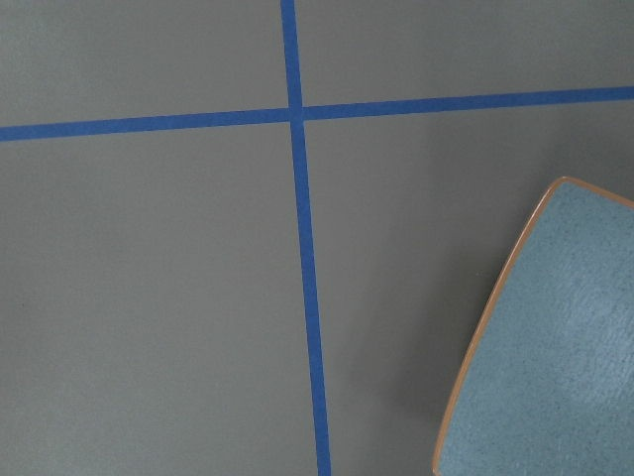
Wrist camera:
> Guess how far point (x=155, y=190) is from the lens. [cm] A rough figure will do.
33 cm
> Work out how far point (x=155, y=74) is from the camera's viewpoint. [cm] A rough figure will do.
33 cm
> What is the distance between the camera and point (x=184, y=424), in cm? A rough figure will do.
34 cm
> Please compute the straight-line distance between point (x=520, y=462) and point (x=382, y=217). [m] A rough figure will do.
0.19 m
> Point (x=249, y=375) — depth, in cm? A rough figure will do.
34 cm
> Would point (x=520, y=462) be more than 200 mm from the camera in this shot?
yep
